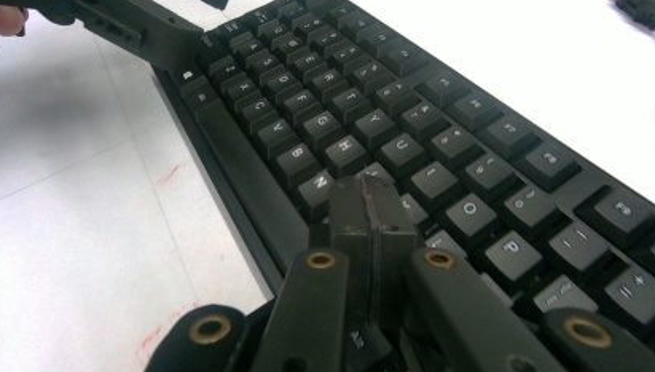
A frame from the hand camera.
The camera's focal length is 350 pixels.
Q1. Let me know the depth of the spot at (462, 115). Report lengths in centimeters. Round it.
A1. 15 cm

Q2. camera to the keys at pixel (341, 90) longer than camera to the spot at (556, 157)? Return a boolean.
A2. true

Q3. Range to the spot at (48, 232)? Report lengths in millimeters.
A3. 163 mm

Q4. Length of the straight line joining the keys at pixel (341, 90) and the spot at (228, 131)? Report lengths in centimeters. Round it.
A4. 6 cm

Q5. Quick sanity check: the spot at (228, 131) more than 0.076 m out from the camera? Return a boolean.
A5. true

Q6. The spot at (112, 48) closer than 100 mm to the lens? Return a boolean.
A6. false

